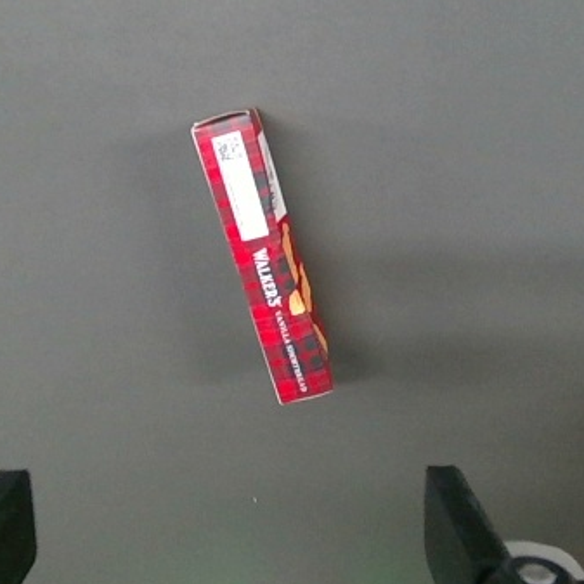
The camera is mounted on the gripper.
(1) Say how the jaws should travel, in their own frame, to arrive at the red cookie box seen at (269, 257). Reply in plain English.
Solution: To bring the fingertips to the red cookie box, the gripper must move 11 mm to the right, 2 mm up and 303 mm forward.
